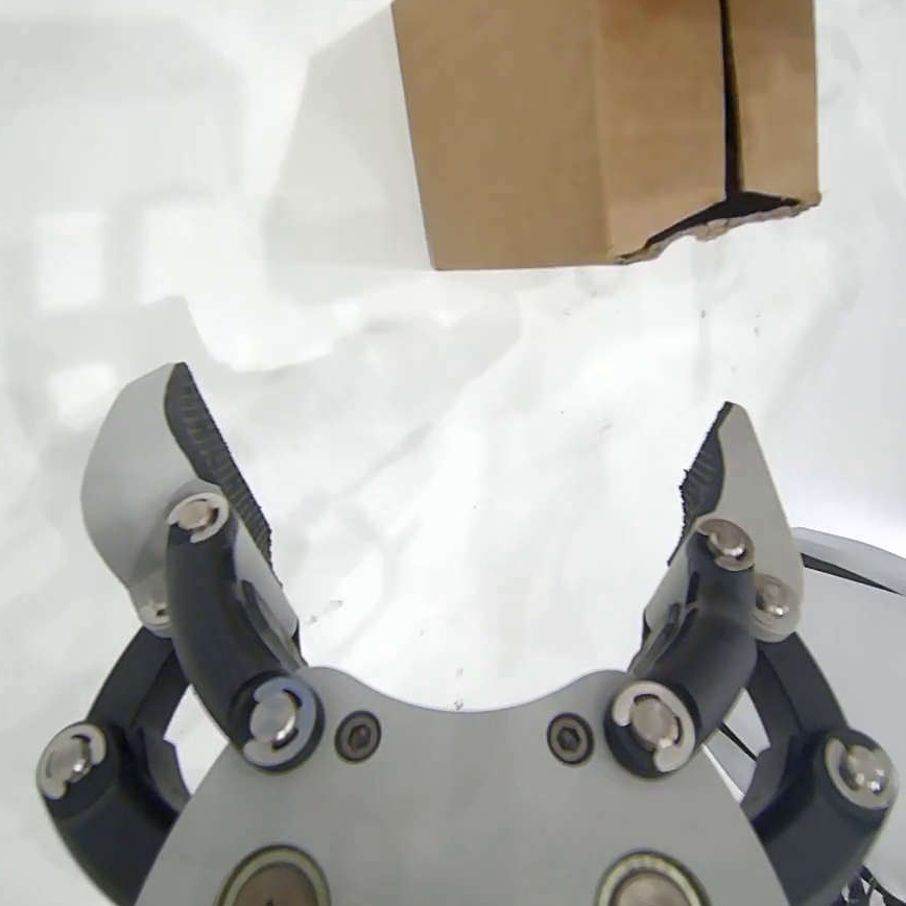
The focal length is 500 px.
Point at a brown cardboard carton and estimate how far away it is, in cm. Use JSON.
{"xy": [608, 45], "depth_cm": 9.1}
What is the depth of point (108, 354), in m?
0.127
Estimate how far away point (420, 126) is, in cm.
15.0
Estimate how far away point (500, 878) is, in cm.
4.8
